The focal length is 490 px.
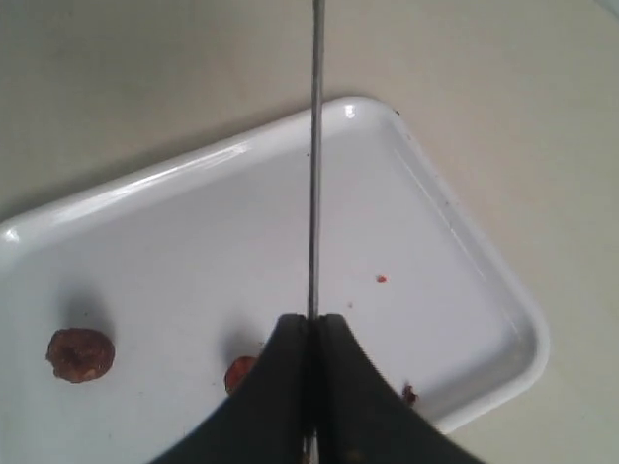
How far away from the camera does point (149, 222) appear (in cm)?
27.9

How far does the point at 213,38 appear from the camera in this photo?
0.354m

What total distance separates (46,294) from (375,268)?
0.174 metres

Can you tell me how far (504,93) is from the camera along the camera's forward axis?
12.88 inches

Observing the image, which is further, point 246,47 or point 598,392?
point 246,47

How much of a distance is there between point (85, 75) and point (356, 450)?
346 millimetres

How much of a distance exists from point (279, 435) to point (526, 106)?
0.314 metres

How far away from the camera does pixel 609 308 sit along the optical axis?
0.844ft

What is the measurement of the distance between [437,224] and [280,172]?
0.097m

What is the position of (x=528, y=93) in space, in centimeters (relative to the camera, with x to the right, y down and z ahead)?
(14.7, -9.4, 32.7)

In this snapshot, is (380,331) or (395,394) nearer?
(395,394)

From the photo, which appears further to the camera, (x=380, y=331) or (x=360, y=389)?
(x=380, y=331)

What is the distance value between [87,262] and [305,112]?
0.156 metres

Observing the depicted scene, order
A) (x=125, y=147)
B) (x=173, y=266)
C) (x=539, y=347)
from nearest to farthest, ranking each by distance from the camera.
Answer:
1. (x=539, y=347)
2. (x=173, y=266)
3. (x=125, y=147)

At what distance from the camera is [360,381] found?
0.086 m

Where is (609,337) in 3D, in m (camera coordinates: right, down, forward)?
(0.151, 0.053, 0.250)

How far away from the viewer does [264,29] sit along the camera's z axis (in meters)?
0.358

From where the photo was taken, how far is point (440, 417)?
0.737 ft

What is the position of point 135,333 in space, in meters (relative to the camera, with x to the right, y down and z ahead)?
(-0.088, 0.051, 0.250)

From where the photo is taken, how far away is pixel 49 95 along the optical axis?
0.330m

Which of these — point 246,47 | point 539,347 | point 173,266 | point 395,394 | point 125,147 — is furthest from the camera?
point 246,47

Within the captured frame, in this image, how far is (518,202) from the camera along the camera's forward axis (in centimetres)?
28.7

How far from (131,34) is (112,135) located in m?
0.095
